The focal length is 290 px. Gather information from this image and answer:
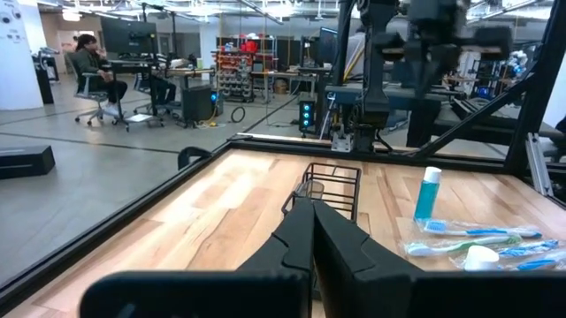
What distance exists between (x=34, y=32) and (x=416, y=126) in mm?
5471

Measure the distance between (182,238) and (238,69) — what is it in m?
4.54

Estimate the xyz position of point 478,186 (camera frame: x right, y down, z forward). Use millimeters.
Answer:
(440, 57, 648)

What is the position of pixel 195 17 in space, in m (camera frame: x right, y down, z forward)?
(-1.401, -2.240, 4.403)

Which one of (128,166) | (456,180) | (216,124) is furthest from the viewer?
(216,124)

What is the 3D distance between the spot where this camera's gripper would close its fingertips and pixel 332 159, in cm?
68.9

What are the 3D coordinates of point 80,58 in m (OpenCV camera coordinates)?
(-2.459, -1.239, 3.403)

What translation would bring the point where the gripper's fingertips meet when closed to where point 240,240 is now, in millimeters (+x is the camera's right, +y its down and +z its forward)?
(-77, 97, 311)

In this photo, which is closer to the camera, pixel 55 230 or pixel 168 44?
pixel 55 230

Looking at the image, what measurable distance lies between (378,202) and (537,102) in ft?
1.53

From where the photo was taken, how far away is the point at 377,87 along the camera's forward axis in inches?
26.27

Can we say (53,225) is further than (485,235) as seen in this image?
Yes

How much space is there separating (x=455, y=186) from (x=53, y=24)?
5.82 meters

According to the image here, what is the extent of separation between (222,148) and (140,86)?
12.366ft

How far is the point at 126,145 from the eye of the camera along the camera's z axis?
3363 millimetres

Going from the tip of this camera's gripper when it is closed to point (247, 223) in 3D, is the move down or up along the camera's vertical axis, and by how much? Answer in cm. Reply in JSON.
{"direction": "down", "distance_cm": 8.2}

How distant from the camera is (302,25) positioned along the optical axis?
14.544ft

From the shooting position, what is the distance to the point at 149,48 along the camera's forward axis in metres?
3.63

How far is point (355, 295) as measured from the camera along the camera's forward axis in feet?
0.19

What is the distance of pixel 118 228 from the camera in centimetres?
42.7

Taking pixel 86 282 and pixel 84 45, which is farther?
pixel 84 45

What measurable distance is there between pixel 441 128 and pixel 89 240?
1074mm

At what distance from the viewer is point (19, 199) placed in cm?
213.7

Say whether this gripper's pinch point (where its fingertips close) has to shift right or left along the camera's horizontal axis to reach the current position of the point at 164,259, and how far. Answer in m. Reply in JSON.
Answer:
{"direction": "left", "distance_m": 0.170}

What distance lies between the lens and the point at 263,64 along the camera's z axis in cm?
457.1

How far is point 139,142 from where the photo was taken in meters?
3.45

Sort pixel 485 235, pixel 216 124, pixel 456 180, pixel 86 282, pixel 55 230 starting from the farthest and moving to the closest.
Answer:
pixel 216 124 → pixel 55 230 → pixel 456 180 → pixel 485 235 → pixel 86 282
